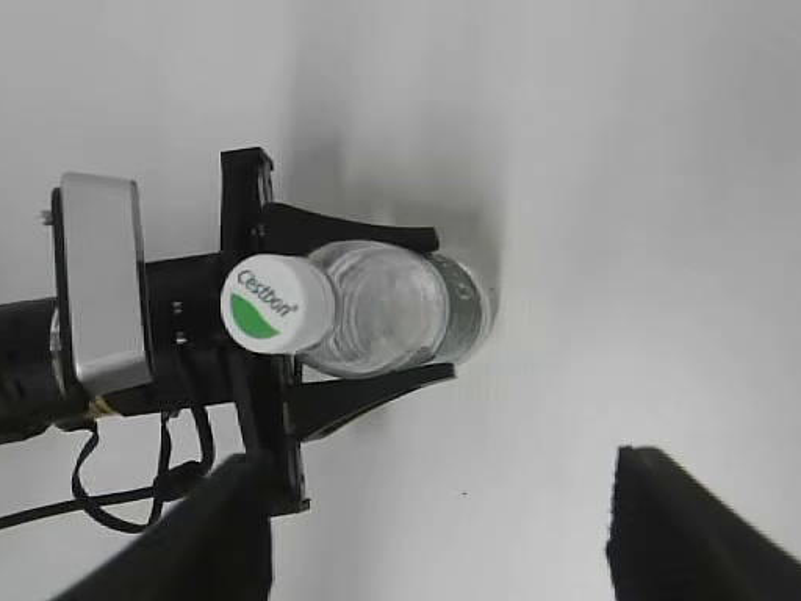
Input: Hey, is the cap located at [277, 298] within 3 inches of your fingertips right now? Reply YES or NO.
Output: NO
